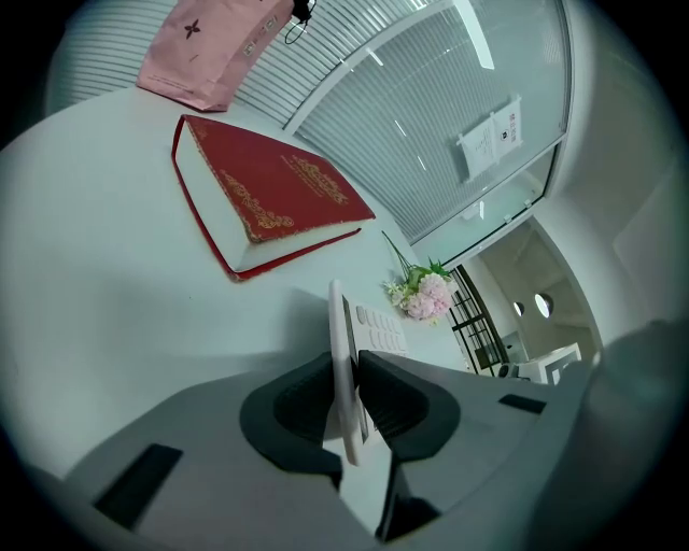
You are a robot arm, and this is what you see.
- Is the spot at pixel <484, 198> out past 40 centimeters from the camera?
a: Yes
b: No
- a: Yes
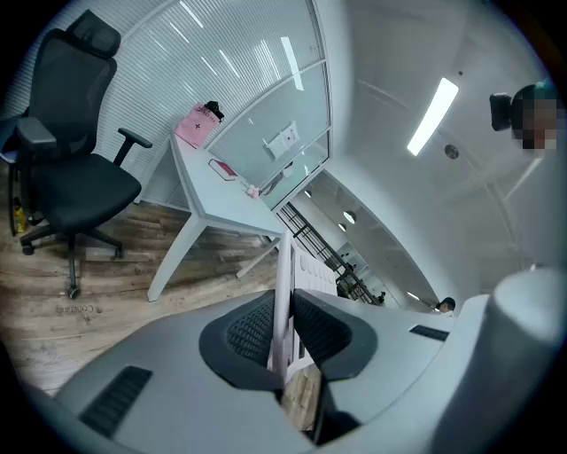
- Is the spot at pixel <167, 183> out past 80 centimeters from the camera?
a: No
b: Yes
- b: Yes
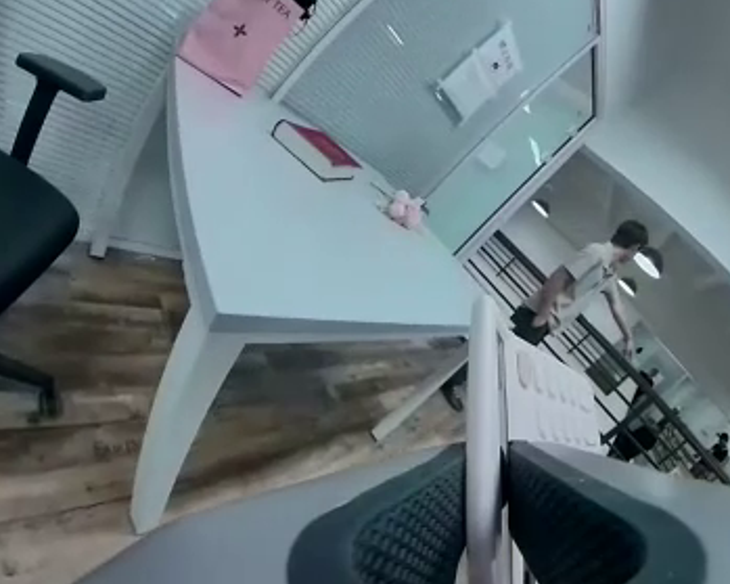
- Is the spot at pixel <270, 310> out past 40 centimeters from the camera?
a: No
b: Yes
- a: No
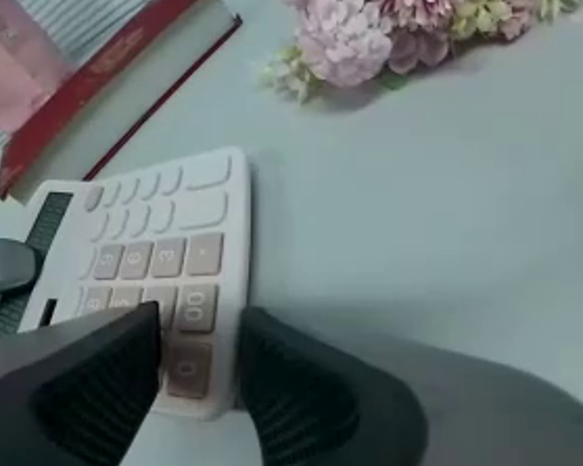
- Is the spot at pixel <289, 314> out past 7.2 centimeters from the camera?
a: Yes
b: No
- a: Yes
